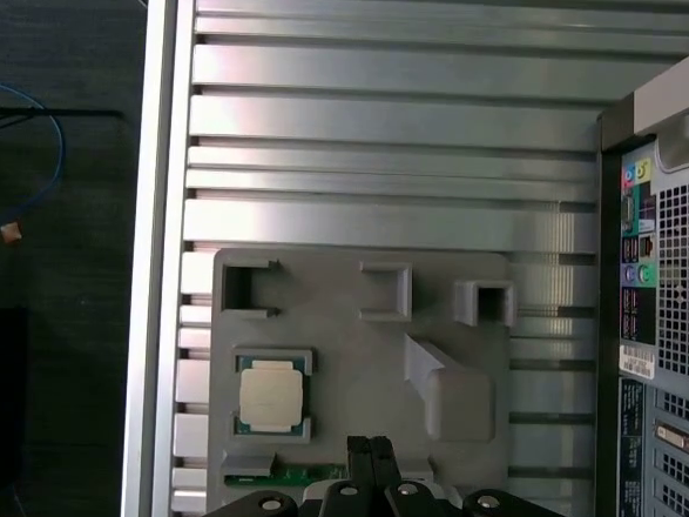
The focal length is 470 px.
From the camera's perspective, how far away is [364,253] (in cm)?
34.1

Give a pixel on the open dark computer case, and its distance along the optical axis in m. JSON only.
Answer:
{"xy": [669, 323], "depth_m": 0.279}

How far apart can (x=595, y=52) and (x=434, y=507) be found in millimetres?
373

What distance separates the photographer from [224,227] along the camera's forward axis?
34.8cm

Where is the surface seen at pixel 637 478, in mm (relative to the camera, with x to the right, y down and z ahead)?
(206, 155, 319)

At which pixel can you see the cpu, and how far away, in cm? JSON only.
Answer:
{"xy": [271, 396], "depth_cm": 32.2}

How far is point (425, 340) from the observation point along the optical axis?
338 mm

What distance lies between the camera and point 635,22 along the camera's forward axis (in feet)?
1.15

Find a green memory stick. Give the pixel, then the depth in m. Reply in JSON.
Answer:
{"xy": [284, 476], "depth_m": 0.317}

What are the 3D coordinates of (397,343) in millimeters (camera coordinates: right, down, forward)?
(39, 62, 338)

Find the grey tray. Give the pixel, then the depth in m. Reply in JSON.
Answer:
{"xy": [352, 358], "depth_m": 0.338}

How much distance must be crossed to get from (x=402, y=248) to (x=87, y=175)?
114.6 centimetres

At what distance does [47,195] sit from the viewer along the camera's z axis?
121.8 cm

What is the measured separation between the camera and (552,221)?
346 mm

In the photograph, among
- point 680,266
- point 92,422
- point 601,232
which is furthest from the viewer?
point 92,422

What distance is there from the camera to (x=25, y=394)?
3.925ft

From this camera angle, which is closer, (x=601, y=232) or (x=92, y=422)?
(x=601, y=232)

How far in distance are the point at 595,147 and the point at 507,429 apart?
0.728ft

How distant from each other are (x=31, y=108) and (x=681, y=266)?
129.5 centimetres

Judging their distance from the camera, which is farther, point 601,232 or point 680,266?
point 601,232

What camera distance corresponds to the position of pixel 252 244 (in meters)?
0.35
